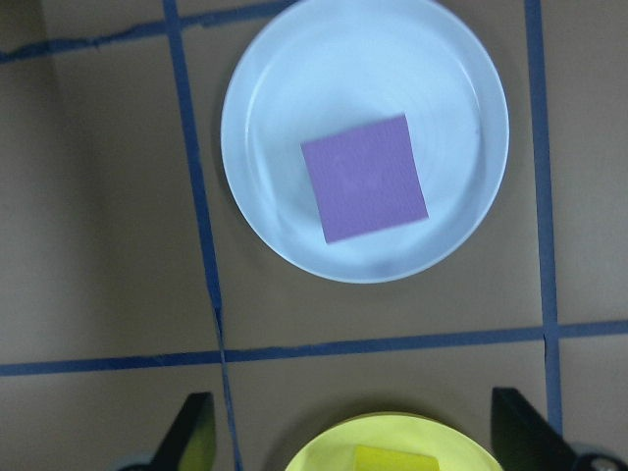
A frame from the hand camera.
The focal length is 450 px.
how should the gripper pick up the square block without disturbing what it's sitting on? Close on two opposite sides of the block and lift straight up.
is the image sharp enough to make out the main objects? Yes, it's a little soft but the main objects are easy to make out.
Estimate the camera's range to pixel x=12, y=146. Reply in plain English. About 13.6 inches.
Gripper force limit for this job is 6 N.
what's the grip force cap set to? 6 N
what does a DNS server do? Translates domain names into IP addresses
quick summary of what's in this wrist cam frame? A purple square block on a pale blue plate and a yellow block on a yellow plate, on a greyish surface marked with blue lines, with dark gripper fingers at the bottom edge.
